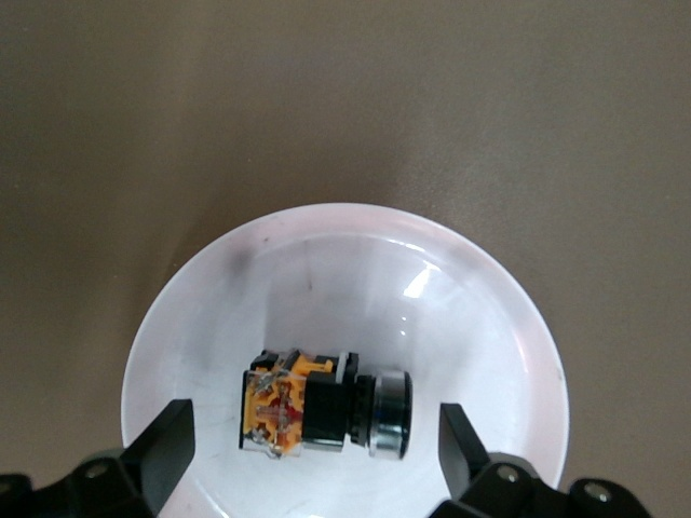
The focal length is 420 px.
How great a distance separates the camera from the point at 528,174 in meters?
0.180

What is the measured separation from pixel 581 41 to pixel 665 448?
0.614ft

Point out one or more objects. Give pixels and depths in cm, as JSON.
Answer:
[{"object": "orange switch", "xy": [324, 416], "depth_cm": 16.4}]

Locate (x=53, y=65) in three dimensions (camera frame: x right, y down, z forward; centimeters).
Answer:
(-12.8, -8.5, 17.9)

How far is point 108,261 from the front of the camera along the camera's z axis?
0.619 ft

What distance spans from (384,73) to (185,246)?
11.6 centimetres

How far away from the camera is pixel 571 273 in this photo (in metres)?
0.185

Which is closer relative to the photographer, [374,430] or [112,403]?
[374,430]

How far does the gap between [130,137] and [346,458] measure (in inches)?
6.86

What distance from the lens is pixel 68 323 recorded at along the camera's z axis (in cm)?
19.2

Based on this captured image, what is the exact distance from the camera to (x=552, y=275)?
0.607ft

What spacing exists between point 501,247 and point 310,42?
0.121 meters

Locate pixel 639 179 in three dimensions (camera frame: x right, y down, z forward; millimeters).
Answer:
(126, -35, 179)

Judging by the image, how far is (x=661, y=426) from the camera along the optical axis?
19.1 centimetres

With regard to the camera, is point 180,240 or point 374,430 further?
point 180,240

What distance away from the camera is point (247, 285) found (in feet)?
0.604

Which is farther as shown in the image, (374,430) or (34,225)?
(34,225)

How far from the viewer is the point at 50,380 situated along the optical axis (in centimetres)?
19.6
